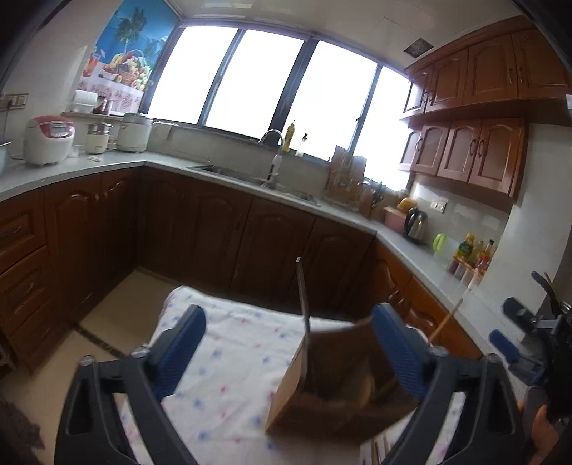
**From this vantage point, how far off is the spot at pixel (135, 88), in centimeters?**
115.6 cm

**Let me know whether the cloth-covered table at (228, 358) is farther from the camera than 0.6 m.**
no

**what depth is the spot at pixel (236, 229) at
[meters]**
1.122 m

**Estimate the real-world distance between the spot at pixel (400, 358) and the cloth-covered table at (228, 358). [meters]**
0.255 m

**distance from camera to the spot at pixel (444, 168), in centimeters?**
96.9 cm

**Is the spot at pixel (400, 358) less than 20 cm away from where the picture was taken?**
yes

